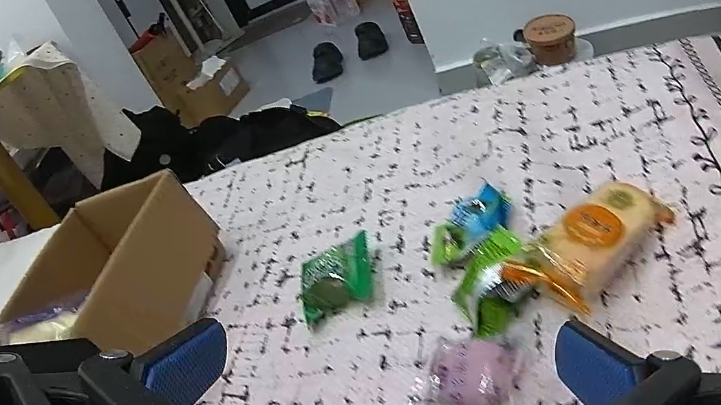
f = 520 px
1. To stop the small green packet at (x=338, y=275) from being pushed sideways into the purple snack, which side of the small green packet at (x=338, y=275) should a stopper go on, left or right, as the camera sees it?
right
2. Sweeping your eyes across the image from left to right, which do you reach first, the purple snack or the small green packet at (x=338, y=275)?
the small green packet
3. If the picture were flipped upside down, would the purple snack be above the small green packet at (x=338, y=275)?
yes
